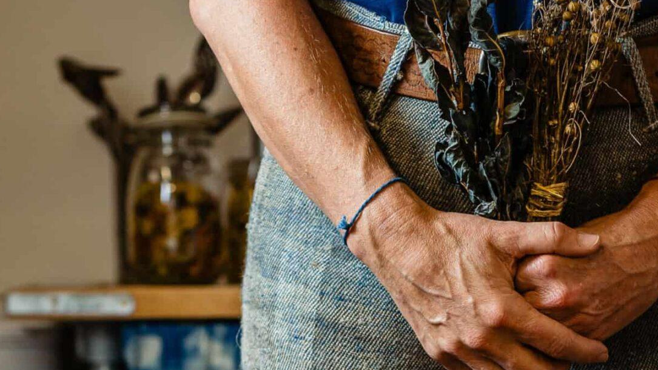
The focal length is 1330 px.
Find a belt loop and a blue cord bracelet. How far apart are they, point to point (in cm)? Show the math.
Belt loop: pixel (390, 77), depth: about 91.3 cm
Blue cord bracelet: pixel (358, 213), depth: about 86.3 cm
Gap in the image plane: about 9.6 cm
Depth gap = 91.3 - 86.3 = 5.0 cm
Straight-line distance = sqrt(gap in the image plane^2 + depth gap^2) = sqrt(9.6^2 + 5.0^2) = 10.8 cm
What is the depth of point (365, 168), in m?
0.871
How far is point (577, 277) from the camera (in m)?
0.847
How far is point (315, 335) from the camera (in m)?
0.899
